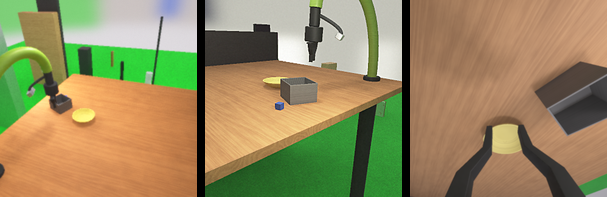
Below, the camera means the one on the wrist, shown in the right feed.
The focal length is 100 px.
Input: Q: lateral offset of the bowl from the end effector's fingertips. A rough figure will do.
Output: right by 2 cm
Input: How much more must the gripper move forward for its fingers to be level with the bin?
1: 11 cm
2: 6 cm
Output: 1
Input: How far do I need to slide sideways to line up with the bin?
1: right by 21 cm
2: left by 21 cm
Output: 1
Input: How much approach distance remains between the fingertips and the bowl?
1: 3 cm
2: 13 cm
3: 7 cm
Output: 2
